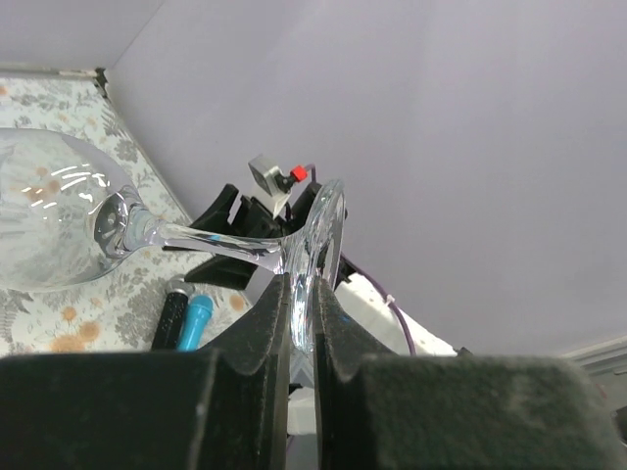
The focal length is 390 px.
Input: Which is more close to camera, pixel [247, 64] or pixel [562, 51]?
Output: pixel [562, 51]
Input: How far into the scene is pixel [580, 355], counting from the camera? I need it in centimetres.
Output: 66.5 cm
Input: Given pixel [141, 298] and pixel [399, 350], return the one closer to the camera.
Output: pixel [399, 350]
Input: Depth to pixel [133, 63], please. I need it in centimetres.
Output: 86.4 cm
